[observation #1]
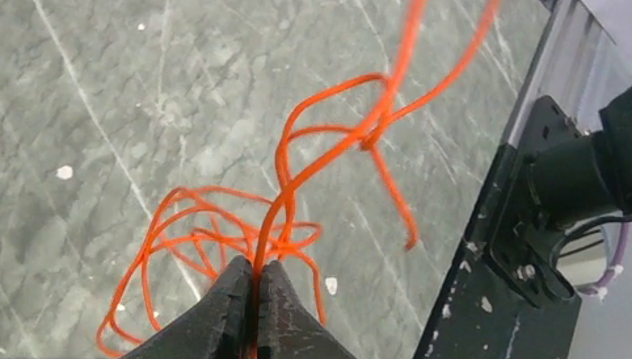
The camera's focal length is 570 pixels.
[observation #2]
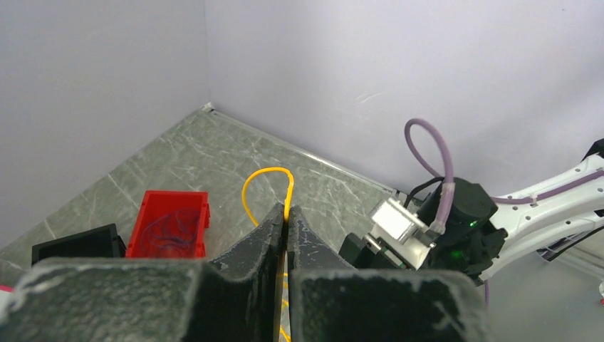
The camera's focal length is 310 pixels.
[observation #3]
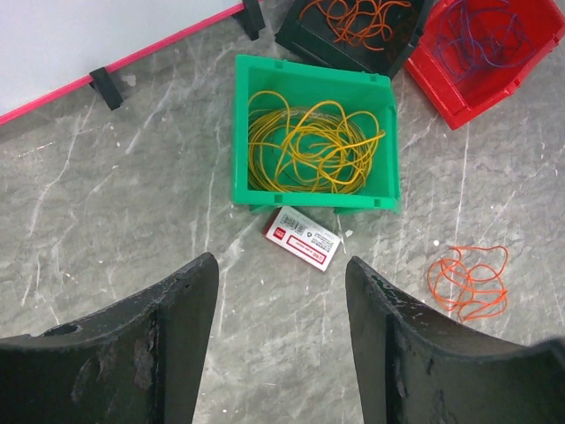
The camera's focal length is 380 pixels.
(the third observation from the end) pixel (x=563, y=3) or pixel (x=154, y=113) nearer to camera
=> Pixel (x=154, y=113).
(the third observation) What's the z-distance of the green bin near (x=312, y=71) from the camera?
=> 0.322 m.
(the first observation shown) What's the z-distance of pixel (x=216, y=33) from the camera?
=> 0.342 m.
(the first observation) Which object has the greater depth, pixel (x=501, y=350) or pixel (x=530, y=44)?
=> Pixel (x=530, y=44).
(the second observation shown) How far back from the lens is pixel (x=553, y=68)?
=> 0.549 m.
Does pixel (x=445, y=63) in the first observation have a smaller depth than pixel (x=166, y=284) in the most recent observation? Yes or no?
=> No.
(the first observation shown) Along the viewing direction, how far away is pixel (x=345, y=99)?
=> 0.389 m.
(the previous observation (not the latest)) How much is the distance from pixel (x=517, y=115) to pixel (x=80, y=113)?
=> 0.873 m.
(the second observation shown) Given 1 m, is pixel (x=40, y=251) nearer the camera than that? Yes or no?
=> Yes.
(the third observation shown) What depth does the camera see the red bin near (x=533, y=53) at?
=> 0.411 m.
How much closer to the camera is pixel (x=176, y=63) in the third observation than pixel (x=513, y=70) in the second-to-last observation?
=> 0.205 m.
